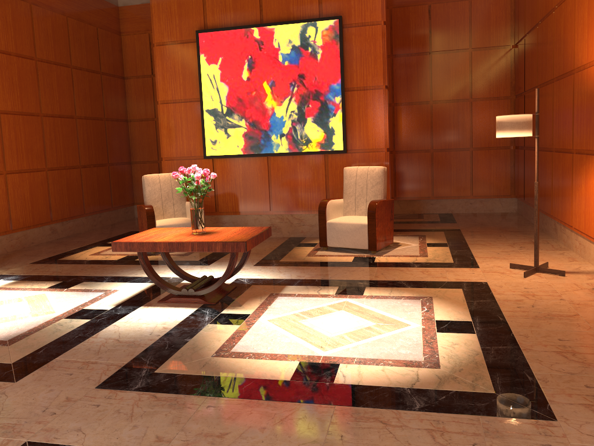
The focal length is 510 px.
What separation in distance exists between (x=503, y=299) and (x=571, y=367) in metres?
1.22

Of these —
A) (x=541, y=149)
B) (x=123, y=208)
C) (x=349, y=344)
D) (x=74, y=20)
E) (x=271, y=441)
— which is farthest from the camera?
(x=123, y=208)

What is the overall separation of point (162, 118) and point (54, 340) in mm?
4356

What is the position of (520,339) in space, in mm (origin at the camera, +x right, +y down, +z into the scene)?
(1383, 846, 3178)

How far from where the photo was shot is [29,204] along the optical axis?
7.29 metres

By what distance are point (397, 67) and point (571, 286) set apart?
5312mm

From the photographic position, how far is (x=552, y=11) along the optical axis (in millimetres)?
6006

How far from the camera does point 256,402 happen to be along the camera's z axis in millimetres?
2536

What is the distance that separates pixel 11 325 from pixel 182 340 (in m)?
1.47

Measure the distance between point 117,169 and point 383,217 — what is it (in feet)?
18.5

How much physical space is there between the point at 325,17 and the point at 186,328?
4528 mm

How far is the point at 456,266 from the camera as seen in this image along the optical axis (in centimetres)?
506

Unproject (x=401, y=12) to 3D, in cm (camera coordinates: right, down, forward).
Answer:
(172, -314, 850)

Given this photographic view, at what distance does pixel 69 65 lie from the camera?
8.23 meters

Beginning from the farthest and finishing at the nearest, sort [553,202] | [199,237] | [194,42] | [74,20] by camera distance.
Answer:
[74,20], [194,42], [553,202], [199,237]

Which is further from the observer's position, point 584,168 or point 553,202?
point 553,202

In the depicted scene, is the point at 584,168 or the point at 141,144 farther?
the point at 141,144

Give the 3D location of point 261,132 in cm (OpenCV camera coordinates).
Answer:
(-48, -95, 694)

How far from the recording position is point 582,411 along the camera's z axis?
7.62 feet

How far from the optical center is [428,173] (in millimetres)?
8699

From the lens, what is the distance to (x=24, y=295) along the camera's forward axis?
4.72m

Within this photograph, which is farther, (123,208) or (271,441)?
(123,208)

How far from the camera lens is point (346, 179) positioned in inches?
250
